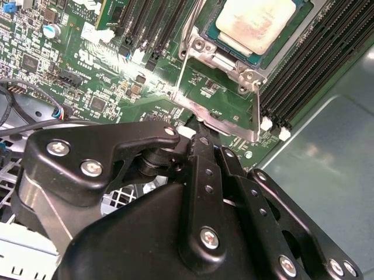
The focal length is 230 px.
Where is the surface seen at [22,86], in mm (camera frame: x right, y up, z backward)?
(-136, 44, -191)

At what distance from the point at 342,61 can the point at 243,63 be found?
0.253 feet

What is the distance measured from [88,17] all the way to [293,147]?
0.637 ft

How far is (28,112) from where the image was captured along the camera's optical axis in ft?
0.71

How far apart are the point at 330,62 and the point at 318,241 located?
14.7 centimetres

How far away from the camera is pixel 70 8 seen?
0.16m

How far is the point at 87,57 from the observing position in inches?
7.01

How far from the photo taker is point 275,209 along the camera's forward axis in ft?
0.34

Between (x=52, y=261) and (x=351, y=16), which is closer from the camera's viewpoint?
(x=351, y=16)

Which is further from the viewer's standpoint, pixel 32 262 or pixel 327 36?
pixel 32 262

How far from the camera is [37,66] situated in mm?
182

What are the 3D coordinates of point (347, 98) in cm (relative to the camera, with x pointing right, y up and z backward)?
(12.3, 3.1, -17.5)

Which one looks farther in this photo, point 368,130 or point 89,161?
point 368,130

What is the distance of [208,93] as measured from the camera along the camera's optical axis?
19.4 centimetres

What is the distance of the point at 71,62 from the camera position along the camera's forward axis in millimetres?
180

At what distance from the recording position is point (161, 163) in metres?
0.11

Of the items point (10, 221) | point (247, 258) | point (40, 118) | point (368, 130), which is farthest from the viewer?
point (40, 118)

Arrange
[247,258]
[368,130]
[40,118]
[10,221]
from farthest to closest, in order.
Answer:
[40,118] → [10,221] → [368,130] → [247,258]

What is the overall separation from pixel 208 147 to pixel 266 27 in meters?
0.10

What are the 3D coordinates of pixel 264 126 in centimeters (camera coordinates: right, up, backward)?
(6.5, 1.0, -19.1)

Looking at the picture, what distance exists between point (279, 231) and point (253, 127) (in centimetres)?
12.4

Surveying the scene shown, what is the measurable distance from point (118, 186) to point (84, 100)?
129 mm

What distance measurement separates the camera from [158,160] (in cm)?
11.1
